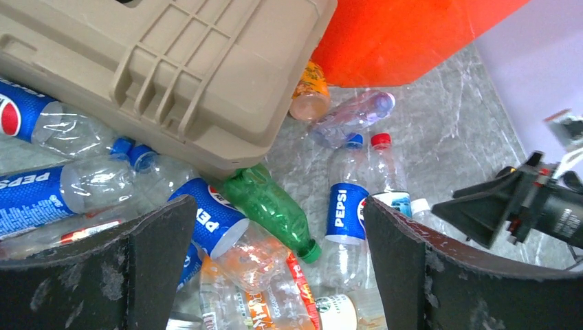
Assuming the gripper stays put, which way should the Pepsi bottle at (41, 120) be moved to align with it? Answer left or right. right
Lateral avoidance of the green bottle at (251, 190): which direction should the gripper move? right
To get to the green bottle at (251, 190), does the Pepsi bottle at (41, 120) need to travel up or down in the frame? down
